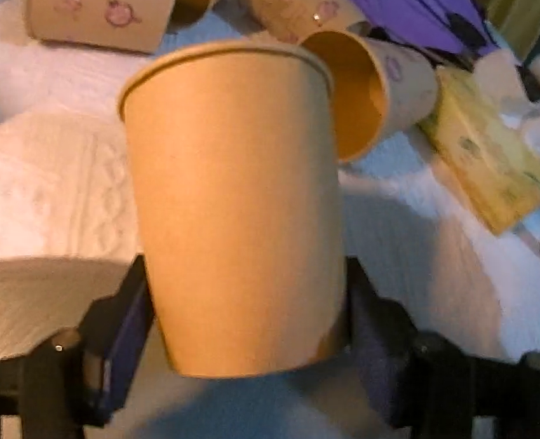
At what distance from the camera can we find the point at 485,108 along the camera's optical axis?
0.23m

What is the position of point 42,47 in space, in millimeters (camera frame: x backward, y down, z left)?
(-195, -104, 142)

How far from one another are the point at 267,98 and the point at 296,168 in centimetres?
1.8

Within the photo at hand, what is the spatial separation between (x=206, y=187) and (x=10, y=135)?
0.14 m

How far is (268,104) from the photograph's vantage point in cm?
8.9

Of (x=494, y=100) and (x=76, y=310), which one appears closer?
(x=76, y=310)

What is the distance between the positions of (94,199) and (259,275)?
108 millimetres

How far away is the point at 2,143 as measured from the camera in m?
0.16

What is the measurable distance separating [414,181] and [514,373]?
18.2 centimetres

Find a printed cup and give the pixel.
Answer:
[374,94]

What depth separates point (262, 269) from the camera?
3.49 inches

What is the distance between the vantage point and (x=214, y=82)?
8.6 cm

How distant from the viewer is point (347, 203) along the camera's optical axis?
0.690ft

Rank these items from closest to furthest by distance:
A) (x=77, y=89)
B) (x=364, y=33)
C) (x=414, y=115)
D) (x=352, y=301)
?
(x=352, y=301), (x=77, y=89), (x=414, y=115), (x=364, y=33)

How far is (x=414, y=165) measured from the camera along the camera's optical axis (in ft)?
0.81

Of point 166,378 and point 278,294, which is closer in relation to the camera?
point 278,294

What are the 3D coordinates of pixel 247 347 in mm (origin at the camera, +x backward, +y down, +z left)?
(-87, 30, 5)

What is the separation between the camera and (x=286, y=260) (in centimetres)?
9.0

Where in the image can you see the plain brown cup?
(237, 202)
